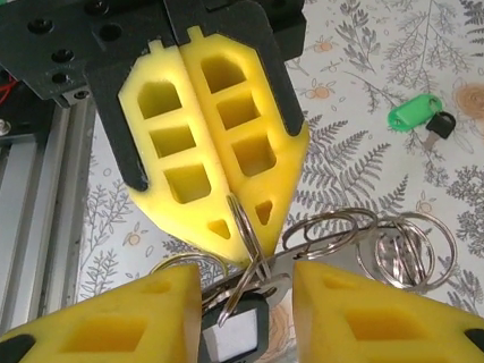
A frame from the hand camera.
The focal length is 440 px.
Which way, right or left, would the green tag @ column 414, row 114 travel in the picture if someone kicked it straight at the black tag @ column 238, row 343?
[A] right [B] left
[B]
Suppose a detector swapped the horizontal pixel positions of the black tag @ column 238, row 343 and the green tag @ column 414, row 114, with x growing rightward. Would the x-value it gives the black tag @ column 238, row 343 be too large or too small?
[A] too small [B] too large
[B]
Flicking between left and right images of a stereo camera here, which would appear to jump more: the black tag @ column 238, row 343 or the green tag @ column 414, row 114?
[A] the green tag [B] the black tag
[B]
